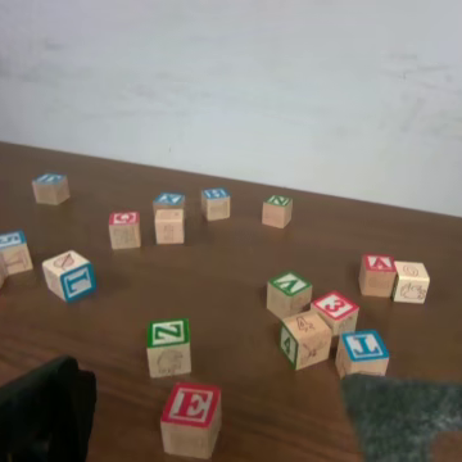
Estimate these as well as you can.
How much more forward travel do the fingers need to be level with the blue-sided cube seen at [363, 357]? A rough figure will do. ~168 mm
Identify whether the blue-sided cube seen at [363, 357] is left or right of the gripper in the image. Right
